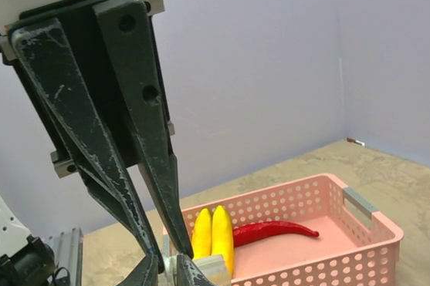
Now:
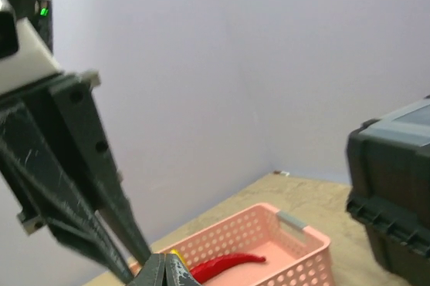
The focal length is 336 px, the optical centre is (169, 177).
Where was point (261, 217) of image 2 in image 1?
[323, 189]
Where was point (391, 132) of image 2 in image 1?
out of view
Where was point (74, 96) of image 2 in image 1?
[124, 22]
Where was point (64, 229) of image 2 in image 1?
[95, 181]
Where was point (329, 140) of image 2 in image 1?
[427, 114]
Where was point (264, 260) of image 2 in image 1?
[317, 236]
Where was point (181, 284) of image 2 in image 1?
on the gripper
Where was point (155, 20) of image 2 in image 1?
out of view
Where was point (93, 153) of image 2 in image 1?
[139, 98]
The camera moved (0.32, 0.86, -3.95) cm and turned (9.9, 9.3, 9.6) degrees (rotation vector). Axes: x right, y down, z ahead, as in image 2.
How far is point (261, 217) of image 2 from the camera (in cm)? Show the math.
Same point in image 1: (323, 189)
Lens distortion: small
Without the rotation = (323, 189) rotated by (-9.9, -9.3, -9.6) degrees = (267, 225)
Shift in y = 225 - 217 = 8 px, too small to triangulate
Depth by eye ≈ 63.7 cm
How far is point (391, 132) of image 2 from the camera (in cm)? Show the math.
Same point in image 1: out of view, so can't triangulate
Depth by eye ≈ 39.0 cm
